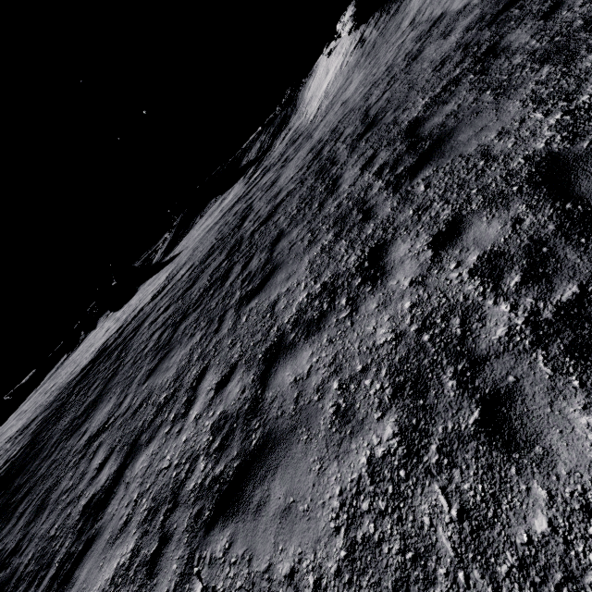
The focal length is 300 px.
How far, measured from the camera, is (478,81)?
19.1 ft

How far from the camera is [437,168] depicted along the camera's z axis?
4.87 meters

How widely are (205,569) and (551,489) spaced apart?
3170mm

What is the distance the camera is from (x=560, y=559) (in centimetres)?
155

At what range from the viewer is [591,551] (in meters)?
1.50

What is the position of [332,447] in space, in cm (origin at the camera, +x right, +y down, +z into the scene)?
(36, 148, 289)

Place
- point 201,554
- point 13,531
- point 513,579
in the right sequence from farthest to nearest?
point 13,531
point 201,554
point 513,579

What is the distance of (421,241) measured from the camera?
396 cm

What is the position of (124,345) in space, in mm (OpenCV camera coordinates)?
(-7550, 2177, 13023)

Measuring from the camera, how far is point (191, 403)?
5.48m

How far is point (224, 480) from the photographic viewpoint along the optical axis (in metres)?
3.62

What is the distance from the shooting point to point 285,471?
309 cm

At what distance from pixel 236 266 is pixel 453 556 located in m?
8.14

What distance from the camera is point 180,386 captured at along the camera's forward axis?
6.39 m

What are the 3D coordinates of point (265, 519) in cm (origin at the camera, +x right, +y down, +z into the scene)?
(-30, 219, 290)

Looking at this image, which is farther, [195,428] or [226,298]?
[226,298]

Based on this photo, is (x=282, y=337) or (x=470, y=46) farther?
(x=470, y=46)

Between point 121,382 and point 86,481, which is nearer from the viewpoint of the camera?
point 86,481

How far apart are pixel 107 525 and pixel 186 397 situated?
2277 mm

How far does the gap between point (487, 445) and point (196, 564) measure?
3144mm

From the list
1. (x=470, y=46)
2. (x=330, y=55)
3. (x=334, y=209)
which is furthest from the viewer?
(x=330, y=55)

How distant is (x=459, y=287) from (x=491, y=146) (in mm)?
2620

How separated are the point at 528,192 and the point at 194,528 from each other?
5359mm
